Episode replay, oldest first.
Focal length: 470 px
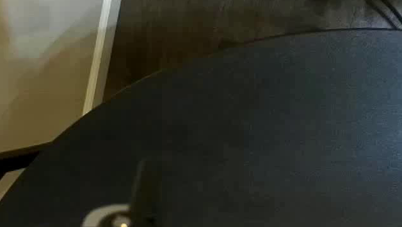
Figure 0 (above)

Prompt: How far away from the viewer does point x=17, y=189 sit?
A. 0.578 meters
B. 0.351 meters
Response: A

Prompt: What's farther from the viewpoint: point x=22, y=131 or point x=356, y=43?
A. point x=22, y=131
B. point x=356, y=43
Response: A

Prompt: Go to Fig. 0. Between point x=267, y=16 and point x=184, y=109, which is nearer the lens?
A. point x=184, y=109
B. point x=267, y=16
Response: A

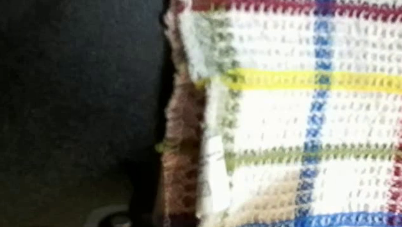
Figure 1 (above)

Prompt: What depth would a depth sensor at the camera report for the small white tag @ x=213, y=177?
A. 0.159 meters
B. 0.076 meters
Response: A

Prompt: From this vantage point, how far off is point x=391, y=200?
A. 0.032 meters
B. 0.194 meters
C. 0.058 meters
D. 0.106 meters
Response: B

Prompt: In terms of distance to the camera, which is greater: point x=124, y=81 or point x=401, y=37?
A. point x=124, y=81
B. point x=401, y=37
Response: B

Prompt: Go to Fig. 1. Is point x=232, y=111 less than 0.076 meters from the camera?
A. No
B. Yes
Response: A

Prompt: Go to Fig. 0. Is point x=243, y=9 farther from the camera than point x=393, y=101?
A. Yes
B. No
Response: A

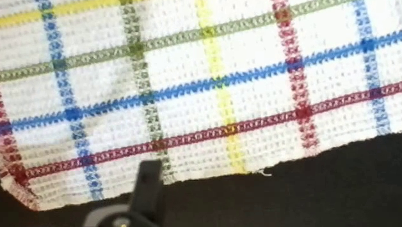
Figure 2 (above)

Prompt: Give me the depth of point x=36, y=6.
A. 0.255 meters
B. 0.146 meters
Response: A

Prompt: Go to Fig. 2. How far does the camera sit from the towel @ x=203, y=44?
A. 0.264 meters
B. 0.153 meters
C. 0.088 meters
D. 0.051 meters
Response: A

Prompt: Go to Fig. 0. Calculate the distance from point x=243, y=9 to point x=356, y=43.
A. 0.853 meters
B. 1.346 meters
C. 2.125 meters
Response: A

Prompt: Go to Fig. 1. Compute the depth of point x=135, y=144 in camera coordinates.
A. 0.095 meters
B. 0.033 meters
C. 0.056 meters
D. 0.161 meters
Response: D

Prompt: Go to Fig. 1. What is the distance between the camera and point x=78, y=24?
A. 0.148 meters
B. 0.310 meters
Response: A

